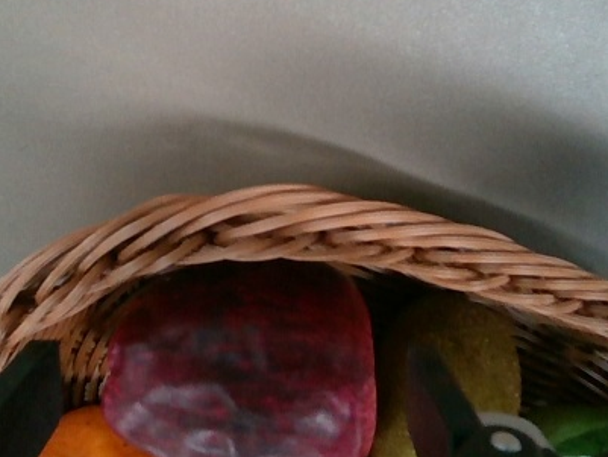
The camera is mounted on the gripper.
Please estimate the fingertips' distance from the apple at pixel column 243, row 380. Use inches.
0.4 in
